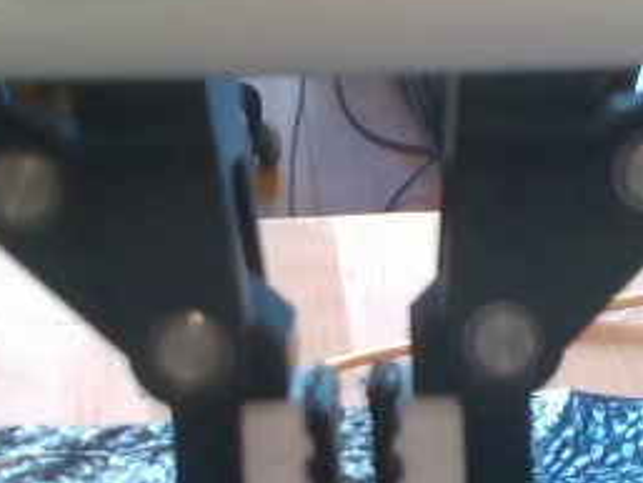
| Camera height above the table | 44.3 cm |
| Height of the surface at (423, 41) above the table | 38.3 cm |
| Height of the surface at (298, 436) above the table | 33.4 cm |
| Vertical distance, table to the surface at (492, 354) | 34.1 cm |
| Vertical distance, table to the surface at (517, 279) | 34.8 cm |
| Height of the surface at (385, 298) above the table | 0.0 cm |
